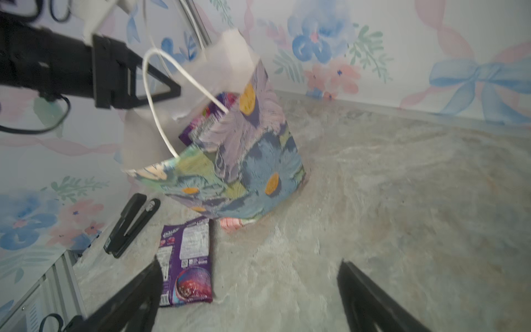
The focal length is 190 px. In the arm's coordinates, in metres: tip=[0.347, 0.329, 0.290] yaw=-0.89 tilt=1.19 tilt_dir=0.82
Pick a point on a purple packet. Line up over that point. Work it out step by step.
Purple packet: at (187, 259)
Where the gripper would land: (304, 312)
Error right in the image ≈ -0.207 m
Error up in the image ≈ 0.083 m
Image right, in the arm's axes = (cos(yaw), sin(yaw)) = (cos(-0.89), sin(-0.89)) = (0.629, -0.777)
Image up, in the arm's axes = (-sin(yaw), cos(yaw)) = (0.777, 0.629)
Move = error right × image right + error up × image up = -0.207 × (0.629, -0.777) + 0.083 × (0.777, 0.629) = (-0.066, 0.213) m
New position = tip + move = (0.347, 0.329) + (-0.066, 0.213) = (0.281, 0.542) m
Distance to move = √((-0.066)² + 0.213²) = 0.223 m
Lined up before moving (within 0.02 m)? 0.223 ≥ 0.02, so no
